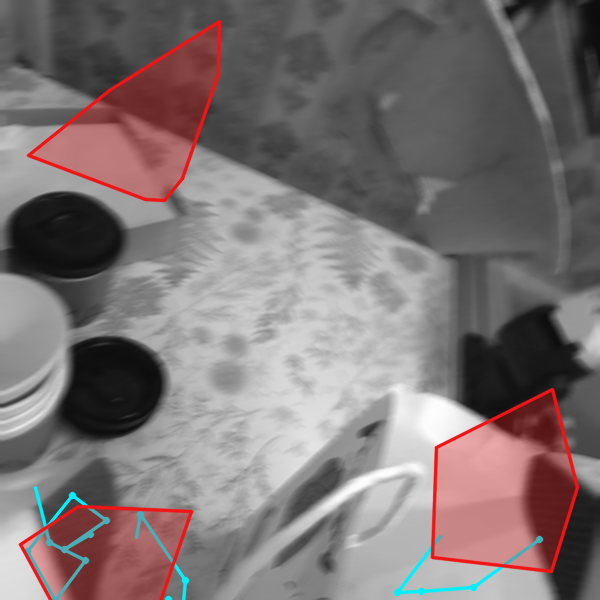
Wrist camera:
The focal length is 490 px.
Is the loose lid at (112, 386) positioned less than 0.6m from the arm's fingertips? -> Yes.
